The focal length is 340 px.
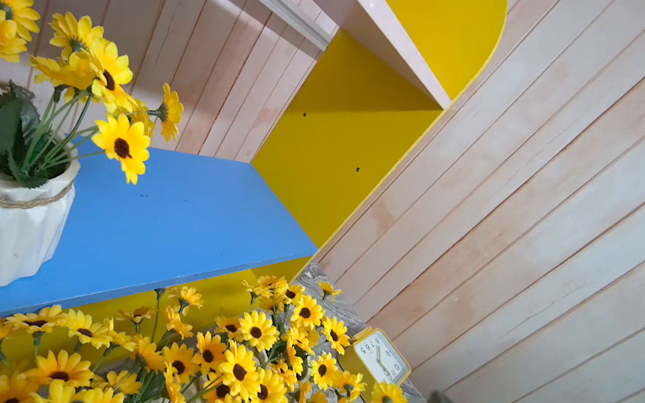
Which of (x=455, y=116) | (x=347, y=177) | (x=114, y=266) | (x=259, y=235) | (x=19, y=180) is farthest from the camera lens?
(x=455, y=116)

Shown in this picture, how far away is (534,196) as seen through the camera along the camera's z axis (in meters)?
0.732

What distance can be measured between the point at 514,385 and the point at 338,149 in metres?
0.580

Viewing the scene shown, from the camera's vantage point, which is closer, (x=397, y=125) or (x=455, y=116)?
(x=397, y=125)

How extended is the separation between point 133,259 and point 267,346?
142mm

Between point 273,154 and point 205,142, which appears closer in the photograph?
point 273,154

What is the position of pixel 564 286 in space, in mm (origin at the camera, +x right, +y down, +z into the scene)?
(429, 149, 709)

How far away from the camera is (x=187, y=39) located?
0.536m

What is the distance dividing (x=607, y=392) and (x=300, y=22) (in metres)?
0.823

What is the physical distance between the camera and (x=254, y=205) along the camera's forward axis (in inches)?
19.59

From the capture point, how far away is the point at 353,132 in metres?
0.518

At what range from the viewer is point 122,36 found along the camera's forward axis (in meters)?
0.455

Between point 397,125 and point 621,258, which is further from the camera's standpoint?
point 621,258

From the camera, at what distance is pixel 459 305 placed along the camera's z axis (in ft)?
2.565

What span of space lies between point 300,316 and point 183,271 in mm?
144

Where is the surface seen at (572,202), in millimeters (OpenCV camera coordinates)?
(435, 5, 707)

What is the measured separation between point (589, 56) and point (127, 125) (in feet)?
2.591

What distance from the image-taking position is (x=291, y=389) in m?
0.318

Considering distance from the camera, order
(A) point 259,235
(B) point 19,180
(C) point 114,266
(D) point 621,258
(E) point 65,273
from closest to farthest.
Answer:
(B) point 19,180, (E) point 65,273, (C) point 114,266, (A) point 259,235, (D) point 621,258

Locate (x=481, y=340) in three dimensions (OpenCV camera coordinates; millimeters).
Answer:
(317, 271, 762)

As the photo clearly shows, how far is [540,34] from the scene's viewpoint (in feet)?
2.405

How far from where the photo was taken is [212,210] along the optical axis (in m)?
0.410

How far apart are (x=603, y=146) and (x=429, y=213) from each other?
292mm
